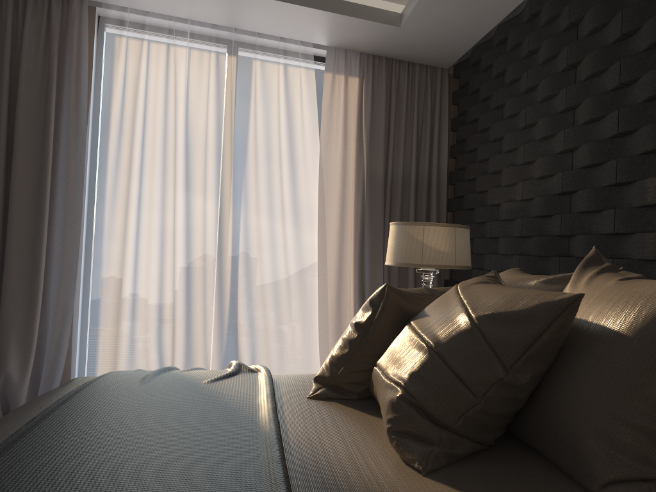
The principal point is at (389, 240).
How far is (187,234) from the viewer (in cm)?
362

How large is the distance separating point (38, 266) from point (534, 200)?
274 centimetres

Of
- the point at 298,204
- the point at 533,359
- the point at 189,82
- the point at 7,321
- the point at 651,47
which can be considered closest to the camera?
the point at 533,359

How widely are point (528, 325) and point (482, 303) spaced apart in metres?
0.14

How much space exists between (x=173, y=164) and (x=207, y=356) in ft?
4.13

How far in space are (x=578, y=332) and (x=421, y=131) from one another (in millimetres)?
3122

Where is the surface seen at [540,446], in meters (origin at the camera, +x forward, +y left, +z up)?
(1.29, -0.34, -0.47)

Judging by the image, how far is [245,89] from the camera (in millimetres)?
3751

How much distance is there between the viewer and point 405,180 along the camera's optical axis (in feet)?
13.9

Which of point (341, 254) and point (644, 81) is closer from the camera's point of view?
point (644, 81)

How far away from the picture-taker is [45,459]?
45.2 inches

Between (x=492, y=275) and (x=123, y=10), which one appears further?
(x=123, y=10)

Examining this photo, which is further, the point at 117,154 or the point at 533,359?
the point at 117,154

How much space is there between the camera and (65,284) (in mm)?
3257

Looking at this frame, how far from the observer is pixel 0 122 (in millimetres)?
3143

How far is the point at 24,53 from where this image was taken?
3193mm

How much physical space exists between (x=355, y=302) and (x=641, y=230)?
2.29 meters

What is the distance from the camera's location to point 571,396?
3.96ft

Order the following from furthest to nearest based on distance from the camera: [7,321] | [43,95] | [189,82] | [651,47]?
[189,82], [43,95], [7,321], [651,47]

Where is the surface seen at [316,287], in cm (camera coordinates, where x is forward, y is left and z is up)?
(395, 51, -33)

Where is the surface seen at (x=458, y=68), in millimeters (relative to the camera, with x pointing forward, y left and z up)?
(4132, -503, 1258)

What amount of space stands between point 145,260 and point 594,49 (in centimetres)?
280

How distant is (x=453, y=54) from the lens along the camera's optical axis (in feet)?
13.1
